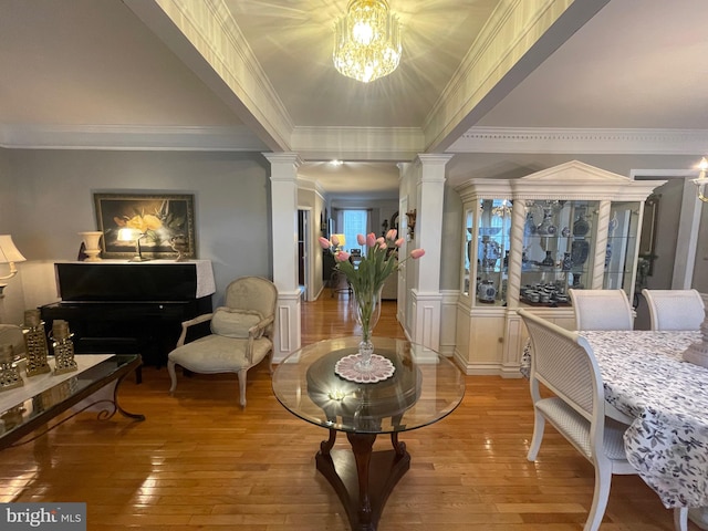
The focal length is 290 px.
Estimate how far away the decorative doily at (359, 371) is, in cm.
164.8
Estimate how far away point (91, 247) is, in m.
2.990
